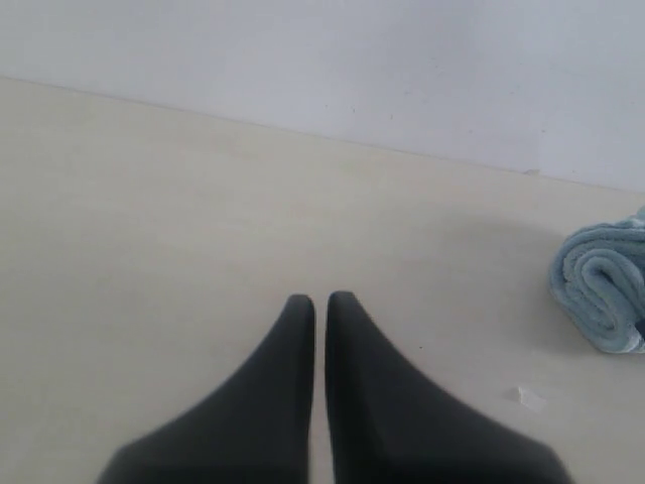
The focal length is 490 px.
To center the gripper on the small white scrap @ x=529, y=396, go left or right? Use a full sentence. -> To reach the small white scrap @ x=529, y=396, the hand has to go right.
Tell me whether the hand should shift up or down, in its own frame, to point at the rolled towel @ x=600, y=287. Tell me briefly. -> Go down.
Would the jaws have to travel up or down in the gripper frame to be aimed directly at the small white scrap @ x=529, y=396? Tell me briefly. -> You'd move down.
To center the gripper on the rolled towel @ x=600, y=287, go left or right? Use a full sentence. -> To reach the rolled towel @ x=600, y=287, the hand has to go right.
